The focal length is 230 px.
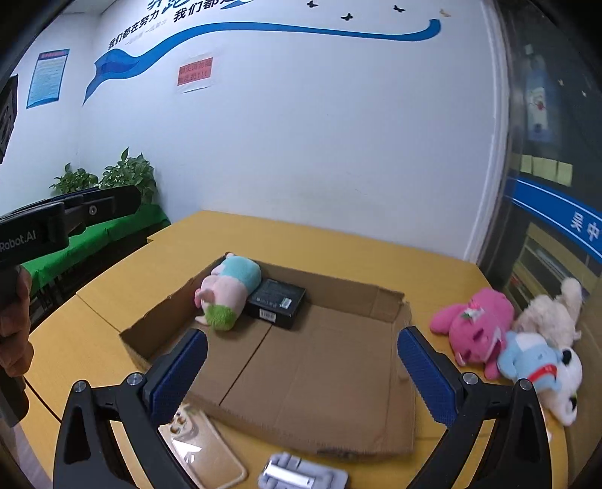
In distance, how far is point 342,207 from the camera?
0.950m

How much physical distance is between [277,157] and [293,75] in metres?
0.377

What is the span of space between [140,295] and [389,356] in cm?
62.7

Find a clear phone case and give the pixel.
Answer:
[203, 455]

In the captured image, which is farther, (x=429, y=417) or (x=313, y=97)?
(x=313, y=97)

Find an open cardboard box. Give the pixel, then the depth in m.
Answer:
(324,357), 0.415 m

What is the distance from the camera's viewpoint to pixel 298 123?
0.818 metres

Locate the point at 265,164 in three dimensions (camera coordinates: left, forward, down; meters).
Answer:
(0.151, 0.940, -0.417)

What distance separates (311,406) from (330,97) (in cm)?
97.4

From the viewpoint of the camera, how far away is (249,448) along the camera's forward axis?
248 millimetres

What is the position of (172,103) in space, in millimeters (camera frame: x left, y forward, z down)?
(679, 877, -832)

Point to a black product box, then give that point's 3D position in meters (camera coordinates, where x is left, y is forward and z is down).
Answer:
(277, 299), at (0.050, 0.486, 0.083)

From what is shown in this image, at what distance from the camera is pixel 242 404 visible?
31.2 cm

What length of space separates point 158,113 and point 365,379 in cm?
148.6

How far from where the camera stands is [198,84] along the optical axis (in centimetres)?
80.0

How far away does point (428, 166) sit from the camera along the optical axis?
76.3 cm

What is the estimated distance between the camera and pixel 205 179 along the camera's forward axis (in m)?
1.055

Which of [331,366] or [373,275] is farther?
[373,275]

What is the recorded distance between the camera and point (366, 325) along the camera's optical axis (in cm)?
49.8
